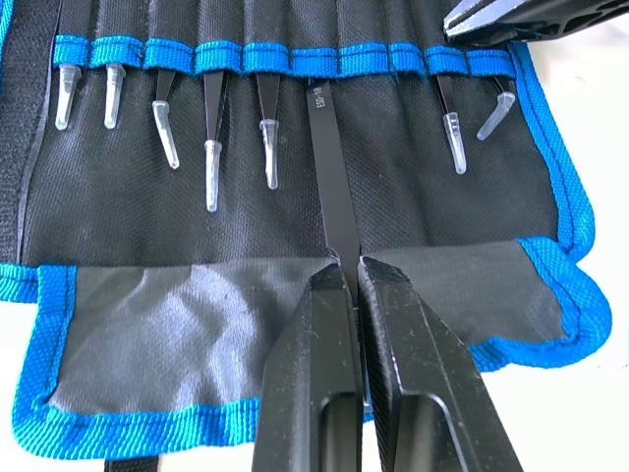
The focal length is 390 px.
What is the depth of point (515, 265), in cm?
12.5
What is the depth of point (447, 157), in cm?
15.0
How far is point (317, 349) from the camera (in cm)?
6.2
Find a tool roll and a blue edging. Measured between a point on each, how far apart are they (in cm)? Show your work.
Tool roll: at (167, 299), depth ≈ 11.7 cm
Blue edging: at (368, 58), depth ≈ 15.0 cm
Offset in the image plane ≈ 11.0 cm
Depth offset = 15.0 − 11.7 = 3.3 cm
Total distance = √(offset in the image plane² + depth offset²) = √(11.0² + 3.3²) = 11.5 cm
